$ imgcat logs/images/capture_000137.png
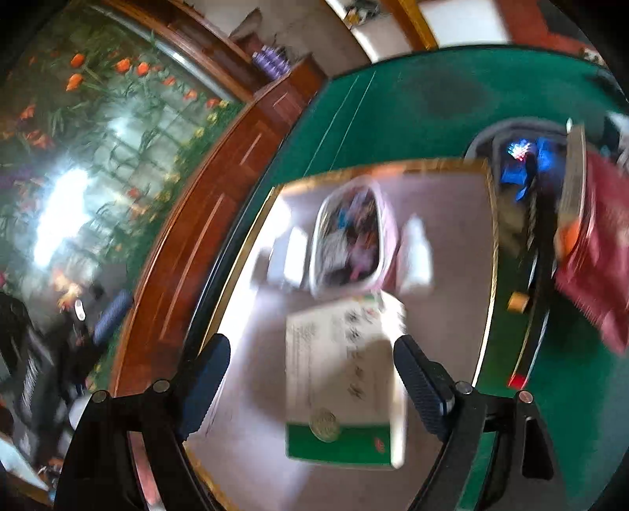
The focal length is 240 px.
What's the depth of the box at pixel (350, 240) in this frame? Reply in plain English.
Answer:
Along the camera's viewing axis, the box at pixel (350, 240) is 6.8 inches out.
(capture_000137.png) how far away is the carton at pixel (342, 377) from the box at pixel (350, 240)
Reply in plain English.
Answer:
Measured in 3D, the distance from the box at pixel (350, 240) to the carton at pixel (342, 377) is 3.8 inches.
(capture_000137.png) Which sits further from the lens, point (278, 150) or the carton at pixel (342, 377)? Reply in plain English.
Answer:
Between point (278, 150) and the carton at pixel (342, 377), the one that lies farther from the camera is point (278, 150).
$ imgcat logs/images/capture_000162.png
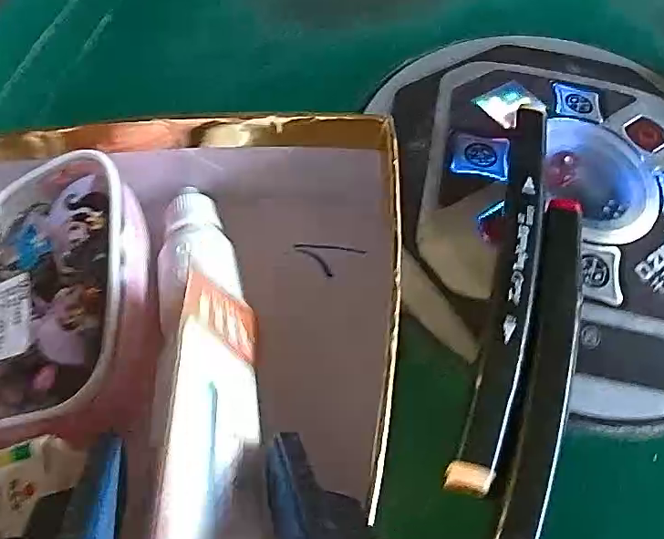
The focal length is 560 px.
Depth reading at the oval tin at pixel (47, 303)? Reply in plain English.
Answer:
The oval tin at pixel (47, 303) appears at a camera distance of 6.0 inches.
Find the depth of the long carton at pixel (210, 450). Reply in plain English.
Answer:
From where the picture was taken, the long carton at pixel (210, 450) is about 4.1 inches away.
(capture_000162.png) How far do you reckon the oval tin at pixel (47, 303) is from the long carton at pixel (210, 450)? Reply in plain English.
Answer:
As the crow flies, the oval tin at pixel (47, 303) to the long carton at pixel (210, 450) is 3.2 inches.
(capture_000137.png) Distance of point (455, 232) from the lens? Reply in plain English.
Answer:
Relative to the camera, point (455, 232) sits at a depth of 5.6 inches.
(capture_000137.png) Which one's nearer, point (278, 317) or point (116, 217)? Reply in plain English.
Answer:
In the comparison between point (278, 317) and point (116, 217), the closer to the camera is point (278, 317).
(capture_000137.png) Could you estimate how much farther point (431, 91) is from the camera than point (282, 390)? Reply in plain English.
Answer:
The difference in camera distance, point (431, 91) minus point (282, 390), is 2.2 inches.
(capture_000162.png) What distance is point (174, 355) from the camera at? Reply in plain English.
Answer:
The distance from the camera to point (174, 355) is 4.4 inches.
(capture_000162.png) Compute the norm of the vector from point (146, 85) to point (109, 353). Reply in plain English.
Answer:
The distance from point (146, 85) to point (109, 353) is 7.0 inches.
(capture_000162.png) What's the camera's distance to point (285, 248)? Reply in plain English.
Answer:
From the lens, point (285, 248) is about 6.7 inches away.
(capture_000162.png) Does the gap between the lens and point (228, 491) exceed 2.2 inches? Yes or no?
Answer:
yes
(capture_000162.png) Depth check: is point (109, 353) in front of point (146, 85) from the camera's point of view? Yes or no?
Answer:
yes
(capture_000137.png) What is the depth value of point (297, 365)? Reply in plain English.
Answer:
The camera is separated from point (297, 365) by 5.5 inches.
